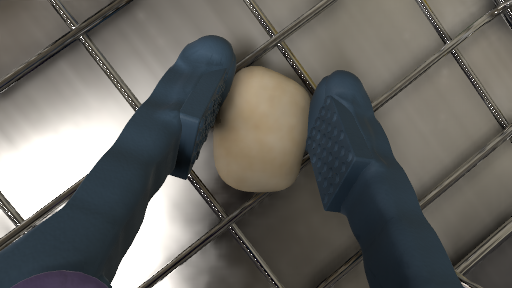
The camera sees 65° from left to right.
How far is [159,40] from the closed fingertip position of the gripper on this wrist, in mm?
52

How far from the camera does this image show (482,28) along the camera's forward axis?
173 millimetres

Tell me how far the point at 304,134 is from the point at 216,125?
0.096 feet

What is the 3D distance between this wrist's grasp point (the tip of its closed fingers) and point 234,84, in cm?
1.4

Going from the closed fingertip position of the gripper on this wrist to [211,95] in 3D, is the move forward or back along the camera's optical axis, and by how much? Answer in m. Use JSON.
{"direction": "back", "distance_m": 0.029}

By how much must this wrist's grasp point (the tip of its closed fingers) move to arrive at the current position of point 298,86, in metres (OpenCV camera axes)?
(0.009, -0.002, -0.005)

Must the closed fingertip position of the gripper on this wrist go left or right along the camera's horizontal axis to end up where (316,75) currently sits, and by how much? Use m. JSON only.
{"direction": "right", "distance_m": 0.020}

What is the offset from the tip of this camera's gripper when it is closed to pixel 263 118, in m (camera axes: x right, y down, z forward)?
(-0.002, 0.009, -0.010)

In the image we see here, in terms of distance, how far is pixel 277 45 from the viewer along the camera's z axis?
16.0 centimetres

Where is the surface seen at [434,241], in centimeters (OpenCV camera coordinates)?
(3.9, 2.1, 8.8)

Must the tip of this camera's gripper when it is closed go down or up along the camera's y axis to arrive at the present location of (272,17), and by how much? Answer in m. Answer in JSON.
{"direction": "up", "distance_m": 0.034}

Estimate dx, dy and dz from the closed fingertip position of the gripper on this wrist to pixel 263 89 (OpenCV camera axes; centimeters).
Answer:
(-0.2, 0.0, -1.1)

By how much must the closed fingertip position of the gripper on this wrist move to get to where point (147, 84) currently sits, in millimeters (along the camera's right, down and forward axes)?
(-47, -6, 19)

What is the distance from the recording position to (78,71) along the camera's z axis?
5.93 inches

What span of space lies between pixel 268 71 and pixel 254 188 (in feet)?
0.126

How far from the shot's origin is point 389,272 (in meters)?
0.088

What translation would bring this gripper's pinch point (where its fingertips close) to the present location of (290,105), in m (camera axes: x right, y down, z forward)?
(0.006, 0.005, -0.008)

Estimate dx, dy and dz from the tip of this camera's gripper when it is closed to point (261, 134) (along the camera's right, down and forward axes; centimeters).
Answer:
(-0.3, 1.4, -0.8)

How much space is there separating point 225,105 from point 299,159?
0.031 metres

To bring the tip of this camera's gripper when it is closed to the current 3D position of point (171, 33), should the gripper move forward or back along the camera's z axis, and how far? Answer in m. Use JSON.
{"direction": "forward", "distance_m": 0.020}
